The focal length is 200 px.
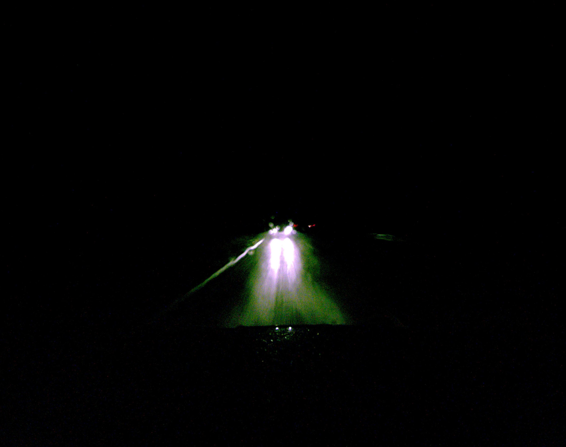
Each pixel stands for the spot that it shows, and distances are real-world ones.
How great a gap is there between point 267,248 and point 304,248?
8.49 ft

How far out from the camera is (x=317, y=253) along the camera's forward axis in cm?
1077

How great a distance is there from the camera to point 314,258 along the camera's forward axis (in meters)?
9.31

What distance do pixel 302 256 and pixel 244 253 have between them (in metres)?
3.14

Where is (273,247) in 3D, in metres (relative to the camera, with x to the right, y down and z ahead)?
(-0.79, 1.53, 14.13)

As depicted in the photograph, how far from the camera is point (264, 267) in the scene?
305 inches

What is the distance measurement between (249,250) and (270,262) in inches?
141

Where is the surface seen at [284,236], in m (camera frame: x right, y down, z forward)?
(0.06, 1.39, 24.61)

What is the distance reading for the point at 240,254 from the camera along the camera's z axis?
1031cm

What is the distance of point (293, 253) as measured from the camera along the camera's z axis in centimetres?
1118

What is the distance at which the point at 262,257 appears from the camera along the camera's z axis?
32.6 feet

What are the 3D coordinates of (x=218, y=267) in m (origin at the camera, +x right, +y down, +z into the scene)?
(-2.35, 1.50, 7.14)

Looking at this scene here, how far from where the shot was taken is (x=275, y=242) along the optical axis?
698 inches

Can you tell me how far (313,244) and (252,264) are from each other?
7.75 meters

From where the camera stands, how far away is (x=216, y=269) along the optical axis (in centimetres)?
678

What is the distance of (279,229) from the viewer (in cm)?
2433
